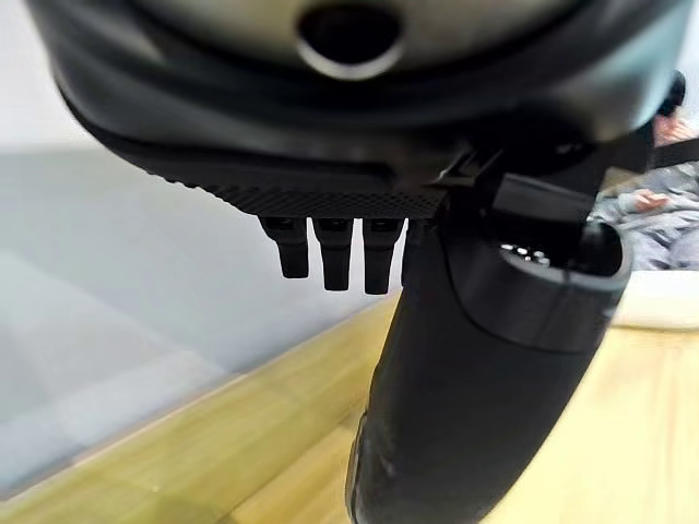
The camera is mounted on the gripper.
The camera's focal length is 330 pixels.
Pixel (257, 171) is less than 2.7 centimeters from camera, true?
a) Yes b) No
b
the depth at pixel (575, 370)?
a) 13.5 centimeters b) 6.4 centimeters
b
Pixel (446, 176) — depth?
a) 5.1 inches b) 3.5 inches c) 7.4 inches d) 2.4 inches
d
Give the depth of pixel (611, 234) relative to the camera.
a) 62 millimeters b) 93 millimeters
a
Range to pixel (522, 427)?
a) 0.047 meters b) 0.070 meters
b
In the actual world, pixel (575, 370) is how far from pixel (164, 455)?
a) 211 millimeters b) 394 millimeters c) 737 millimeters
a
